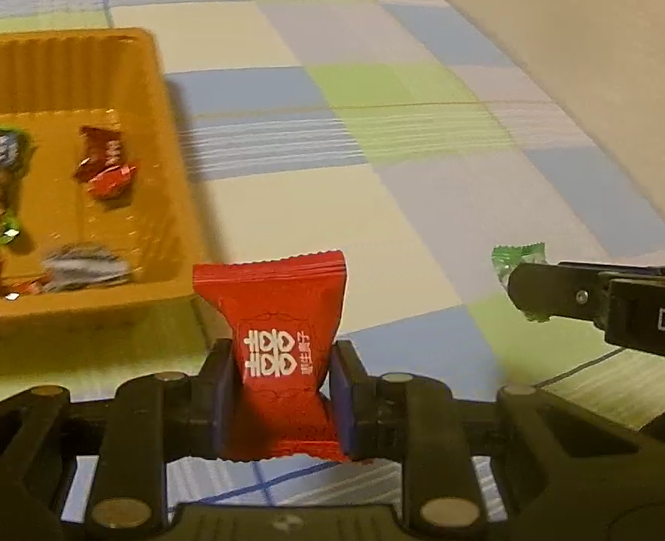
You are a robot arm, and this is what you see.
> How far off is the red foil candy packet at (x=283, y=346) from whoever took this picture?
around 14.7 cm
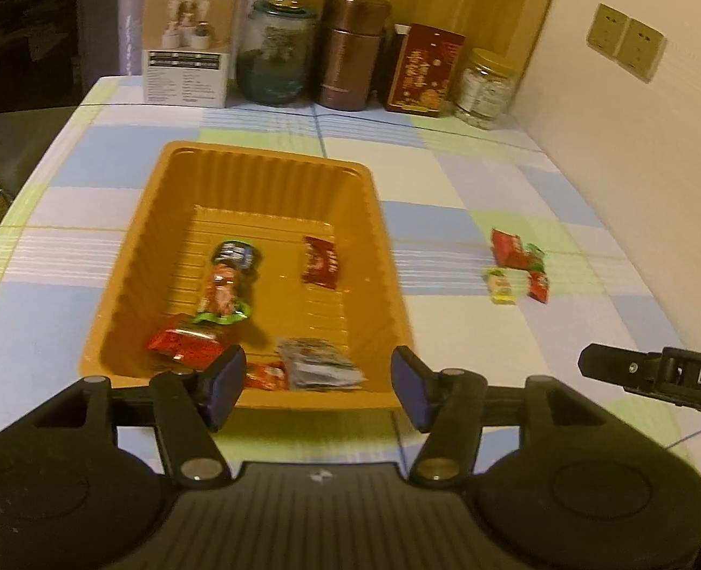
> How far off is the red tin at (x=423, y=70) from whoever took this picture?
around 60.6 cm
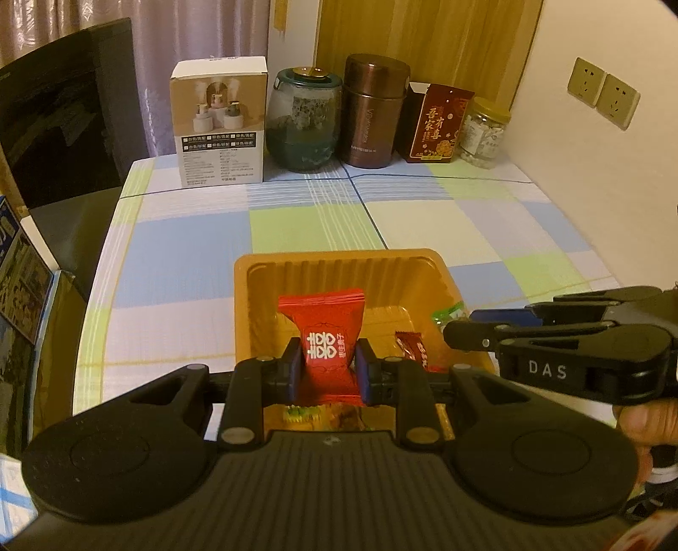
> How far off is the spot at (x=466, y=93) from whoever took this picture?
around 47.5 cm
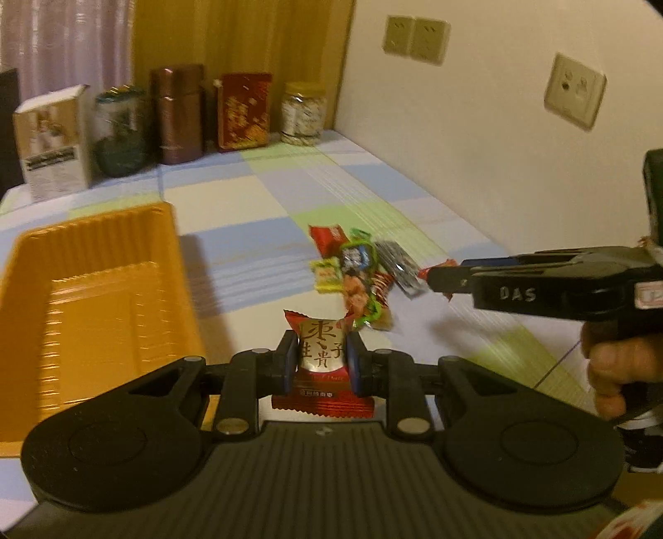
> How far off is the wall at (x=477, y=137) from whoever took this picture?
around 44.3 cm
